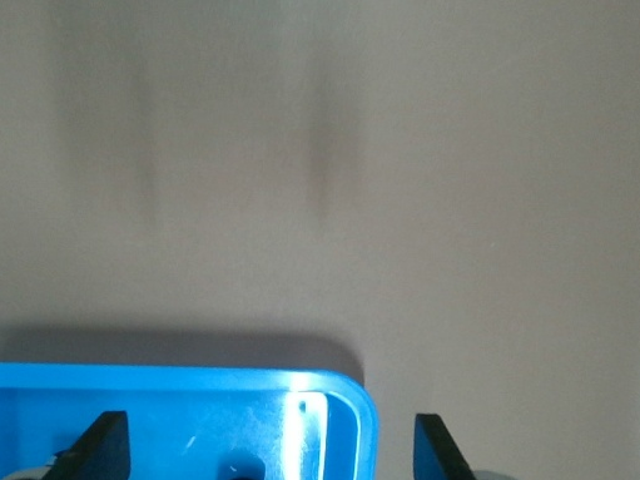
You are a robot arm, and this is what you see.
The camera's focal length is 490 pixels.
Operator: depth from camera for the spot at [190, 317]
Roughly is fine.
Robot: 29cm
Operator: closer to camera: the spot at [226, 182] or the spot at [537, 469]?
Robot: the spot at [226, 182]
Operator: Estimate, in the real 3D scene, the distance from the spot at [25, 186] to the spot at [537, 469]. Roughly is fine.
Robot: 37cm
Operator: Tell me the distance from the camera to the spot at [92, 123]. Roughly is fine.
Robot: 26cm
